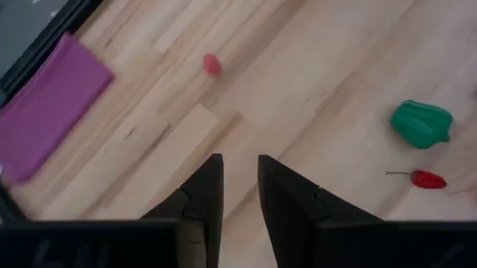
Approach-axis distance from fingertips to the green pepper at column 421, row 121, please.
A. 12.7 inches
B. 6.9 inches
B

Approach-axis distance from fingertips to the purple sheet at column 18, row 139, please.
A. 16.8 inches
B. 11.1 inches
B

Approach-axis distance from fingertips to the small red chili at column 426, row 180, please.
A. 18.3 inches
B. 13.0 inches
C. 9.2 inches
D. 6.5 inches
D

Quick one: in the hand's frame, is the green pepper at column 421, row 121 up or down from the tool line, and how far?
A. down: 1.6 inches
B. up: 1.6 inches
A

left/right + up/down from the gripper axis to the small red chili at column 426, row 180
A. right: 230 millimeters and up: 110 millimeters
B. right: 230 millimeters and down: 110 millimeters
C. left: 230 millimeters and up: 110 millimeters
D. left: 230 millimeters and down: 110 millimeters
B

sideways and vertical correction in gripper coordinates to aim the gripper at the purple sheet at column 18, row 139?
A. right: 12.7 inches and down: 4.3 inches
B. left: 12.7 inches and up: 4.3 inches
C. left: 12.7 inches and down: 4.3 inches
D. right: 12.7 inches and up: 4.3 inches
C

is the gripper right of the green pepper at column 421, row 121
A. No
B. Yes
A

